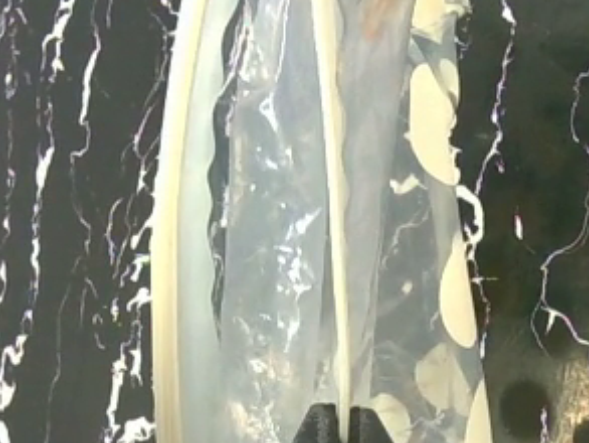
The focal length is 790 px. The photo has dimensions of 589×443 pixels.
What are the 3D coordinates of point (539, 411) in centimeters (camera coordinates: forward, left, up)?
(31.1, -10.1, -7.8)

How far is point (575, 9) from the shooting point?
1.086ft

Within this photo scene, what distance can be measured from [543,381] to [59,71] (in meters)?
0.390

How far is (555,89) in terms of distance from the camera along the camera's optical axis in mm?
330

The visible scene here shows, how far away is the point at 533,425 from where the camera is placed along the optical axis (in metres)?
0.312

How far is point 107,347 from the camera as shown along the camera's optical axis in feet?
1.595

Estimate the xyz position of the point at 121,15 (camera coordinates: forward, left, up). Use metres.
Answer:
(0.521, 0.107, 0.127)

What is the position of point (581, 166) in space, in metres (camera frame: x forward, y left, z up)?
(0.318, -0.117, 0.022)

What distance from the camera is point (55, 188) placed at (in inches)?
21.31

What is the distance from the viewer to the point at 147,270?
1.550 feet

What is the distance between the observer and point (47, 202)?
544mm

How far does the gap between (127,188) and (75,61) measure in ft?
0.351

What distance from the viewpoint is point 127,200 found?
49.3 cm

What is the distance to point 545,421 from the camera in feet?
1.014
